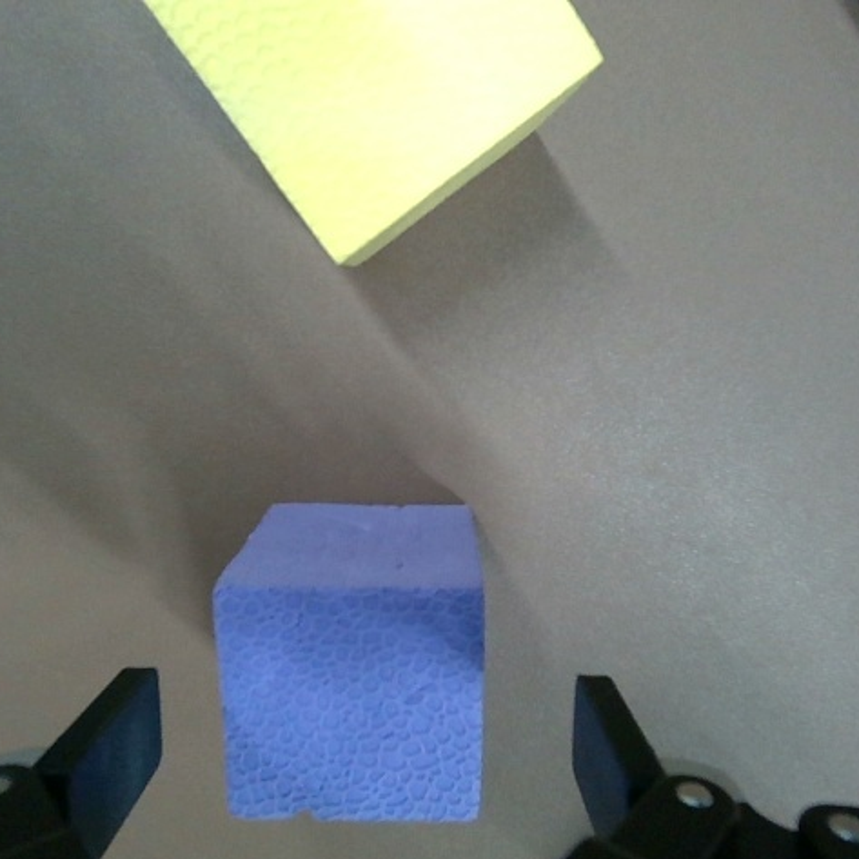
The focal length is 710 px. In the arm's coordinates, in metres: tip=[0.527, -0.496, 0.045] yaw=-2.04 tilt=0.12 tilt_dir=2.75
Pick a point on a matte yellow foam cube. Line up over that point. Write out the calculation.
Matte yellow foam cube: pixel (373, 104)
Where the gripper would land: (368, 709)
Gap right in the picture ≈ 0.006 m
Gap up in the picture ≈ 0.128 m
Picture right, in the arm's axes = (cos(yaw), sin(yaw)) = (cos(-2.04), sin(-2.04)) = (-0.452, -0.892)
Picture up, in the arm's axes = (-sin(yaw), cos(yaw)) = (0.892, -0.452)
Move = gap right × picture right + gap up × picture up = 0.006 × (-0.452, -0.892) + 0.128 × (0.892, -0.452) = (0.111, -0.063) m
Goal = tip + move = (0.527, -0.496) + (0.111, -0.063) = (0.638, -0.559) m
Length of the move = √(0.111² + (-0.063)²) = 0.128 m
Already lined up (within 0.02 m)? 0.128 ≥ 0.02, so no
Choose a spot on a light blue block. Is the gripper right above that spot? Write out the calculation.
Light blue block: pixel (347, 607)
Where the gripper would land: (368, 709)
Gap right in the picture ≈ -0.003 m
Gap up in the picture ≈ 0.030 m
Picture right, in the arm's axes = (cos(yaw), sin(yaw)) = (cos(-2.04), sin(-2.04)) = (-0.452, -0.892)
Picture up, in the arm's axes = (-sin(yaw), cos(yaw)) = (0.892, -0.452)
Move = gap right × picture right + gap up × picture up = -0.003 × (-0.452, -0.892) + 0.030 × (0.892, -0.452) = (0.028, -0.011) m
Goal = tip + move = (0.527, -0.496) + (0.028, -0.011) = (0.555, -0.507) m
Length of the move = √(0.028² + (-0.011)²) = 0.030 m
Lined up (within 0.02 m)? 0.030 ≥ 0.02, so no
